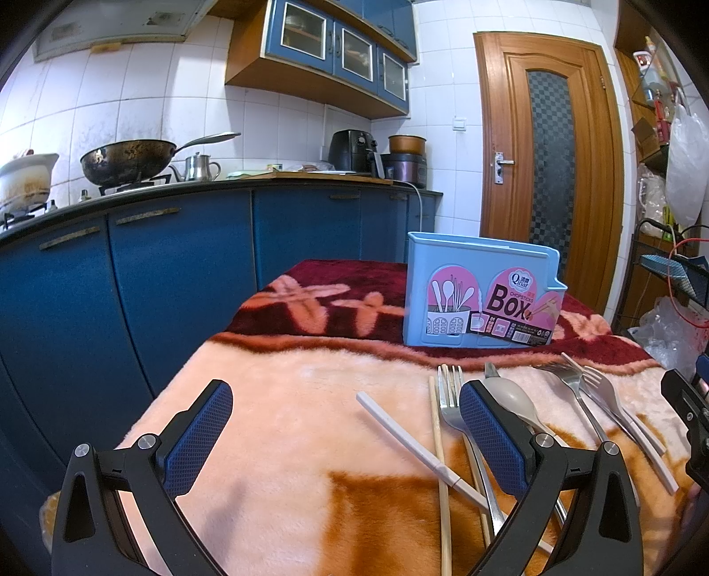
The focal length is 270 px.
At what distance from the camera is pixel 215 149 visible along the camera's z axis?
93.5 centimetres

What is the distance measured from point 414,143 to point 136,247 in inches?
56.63

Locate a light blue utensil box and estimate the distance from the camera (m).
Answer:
(481, 295), 0.242 m

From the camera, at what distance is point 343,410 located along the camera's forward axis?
18.3cm

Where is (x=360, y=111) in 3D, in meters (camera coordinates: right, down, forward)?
(0.073, -1.216, 1.433)

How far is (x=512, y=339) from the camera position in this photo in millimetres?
256

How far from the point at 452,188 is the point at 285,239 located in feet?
3.87

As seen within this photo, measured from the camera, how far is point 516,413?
15.7cm

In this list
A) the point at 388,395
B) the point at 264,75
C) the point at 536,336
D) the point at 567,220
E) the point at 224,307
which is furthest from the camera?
the point at 567,220

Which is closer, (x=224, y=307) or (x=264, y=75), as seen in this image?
(x=224, y=307)

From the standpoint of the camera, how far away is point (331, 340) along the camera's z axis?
27.3 centimetres

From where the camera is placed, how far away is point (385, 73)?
1154 millimetres

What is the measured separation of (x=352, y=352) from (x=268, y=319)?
4.74 inches

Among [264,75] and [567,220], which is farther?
[567,220]

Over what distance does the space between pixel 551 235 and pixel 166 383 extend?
5.757 ft

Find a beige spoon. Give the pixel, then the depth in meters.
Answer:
(510, 399), 0.169 meters

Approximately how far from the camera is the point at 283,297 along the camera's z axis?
37.2 centimetres

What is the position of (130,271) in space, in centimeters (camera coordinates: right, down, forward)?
(-47.3, -6.9, 45.1)

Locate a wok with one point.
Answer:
(129, 162)

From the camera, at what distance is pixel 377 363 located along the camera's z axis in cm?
23.5
